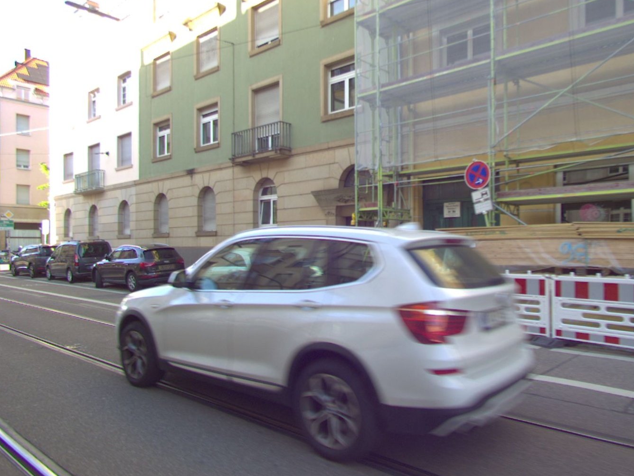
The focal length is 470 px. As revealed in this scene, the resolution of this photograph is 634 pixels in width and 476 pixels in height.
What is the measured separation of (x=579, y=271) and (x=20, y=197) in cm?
5233

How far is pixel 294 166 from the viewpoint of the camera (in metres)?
17.0

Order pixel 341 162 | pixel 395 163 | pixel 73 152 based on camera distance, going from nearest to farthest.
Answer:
pixel 395 163, pixel 341 162, pixel 73 152

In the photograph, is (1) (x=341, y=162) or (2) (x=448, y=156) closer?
(2) (x=448, y=156)

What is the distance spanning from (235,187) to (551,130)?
1209 cm

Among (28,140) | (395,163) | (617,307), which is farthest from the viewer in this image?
(28,140)

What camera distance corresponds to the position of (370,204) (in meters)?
14.4

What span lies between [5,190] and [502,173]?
1876 inches

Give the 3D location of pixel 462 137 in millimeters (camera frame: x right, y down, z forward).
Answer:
(3919, -2626, 12582)

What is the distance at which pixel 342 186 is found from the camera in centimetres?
1569

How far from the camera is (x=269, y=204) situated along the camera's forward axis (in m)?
18.7

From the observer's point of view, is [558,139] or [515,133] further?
[558,139]

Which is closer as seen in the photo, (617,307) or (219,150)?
(617,307)

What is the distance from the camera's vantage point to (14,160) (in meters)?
45.2

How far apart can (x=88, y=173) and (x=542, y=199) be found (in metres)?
27.4

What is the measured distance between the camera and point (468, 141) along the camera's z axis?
12.5m

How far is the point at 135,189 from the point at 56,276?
5748 mm

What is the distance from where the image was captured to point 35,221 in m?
46.5

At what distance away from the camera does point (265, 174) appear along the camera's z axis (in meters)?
18.1

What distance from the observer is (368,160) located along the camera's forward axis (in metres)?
14.8

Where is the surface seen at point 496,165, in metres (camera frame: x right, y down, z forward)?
(4.43, -1.72, 11.45)

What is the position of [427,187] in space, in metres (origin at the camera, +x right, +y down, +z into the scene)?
(2.86, -1.27, 12.15)

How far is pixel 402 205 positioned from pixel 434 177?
1238mm
